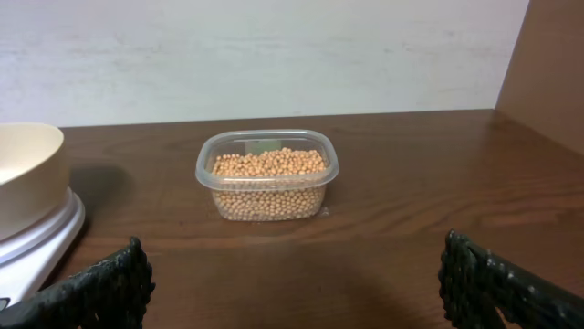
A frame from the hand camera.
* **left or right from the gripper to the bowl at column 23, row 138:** left
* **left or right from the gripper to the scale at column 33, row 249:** left
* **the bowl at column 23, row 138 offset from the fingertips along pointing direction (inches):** 9.6
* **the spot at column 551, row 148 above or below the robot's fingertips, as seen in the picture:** above
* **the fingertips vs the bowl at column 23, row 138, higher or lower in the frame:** lower
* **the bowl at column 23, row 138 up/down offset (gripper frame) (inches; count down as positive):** 1.7
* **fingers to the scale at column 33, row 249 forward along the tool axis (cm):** 14.9
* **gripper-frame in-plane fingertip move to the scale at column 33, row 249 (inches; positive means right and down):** -9.8, 4.8
